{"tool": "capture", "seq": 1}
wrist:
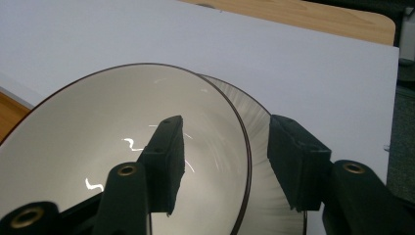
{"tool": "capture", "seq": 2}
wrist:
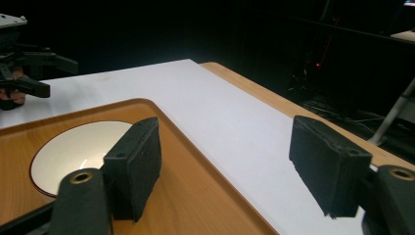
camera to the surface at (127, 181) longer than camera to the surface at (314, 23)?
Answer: no
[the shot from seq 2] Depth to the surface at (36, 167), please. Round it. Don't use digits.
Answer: twenty-one centimetres
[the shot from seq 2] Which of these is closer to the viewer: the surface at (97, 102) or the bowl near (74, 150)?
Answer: the bowl near (74, 150)
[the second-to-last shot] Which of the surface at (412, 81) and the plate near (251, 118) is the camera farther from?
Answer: the surface at (412, 81)
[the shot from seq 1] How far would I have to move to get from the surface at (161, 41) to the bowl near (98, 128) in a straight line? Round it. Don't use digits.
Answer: fifteen centimetres
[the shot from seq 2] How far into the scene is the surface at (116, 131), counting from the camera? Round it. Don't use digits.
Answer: twenty-seven centimetres
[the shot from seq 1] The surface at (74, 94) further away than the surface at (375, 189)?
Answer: yes
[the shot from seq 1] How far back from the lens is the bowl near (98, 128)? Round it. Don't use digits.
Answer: thirteen centimetres
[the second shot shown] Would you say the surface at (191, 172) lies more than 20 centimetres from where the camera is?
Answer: yes
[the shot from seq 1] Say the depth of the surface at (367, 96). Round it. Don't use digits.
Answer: nineteen centimetres
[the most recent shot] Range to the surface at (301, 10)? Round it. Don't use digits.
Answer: one hundred thirty-three centimetres
